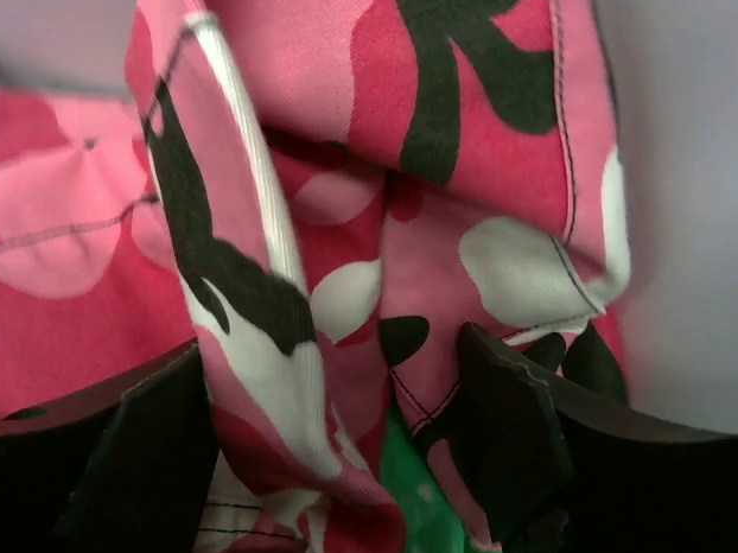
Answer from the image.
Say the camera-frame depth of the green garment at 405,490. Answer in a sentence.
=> The green garment at 405,490 lies at roughly 0.138 m from the camera.
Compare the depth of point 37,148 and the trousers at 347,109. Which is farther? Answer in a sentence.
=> Of point 37,148 and the trousers at 347,109, the one sitting further away is point 37,148.
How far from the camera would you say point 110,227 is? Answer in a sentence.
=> As far as I can tell, point 110,227 is 0.157 m from the camera.
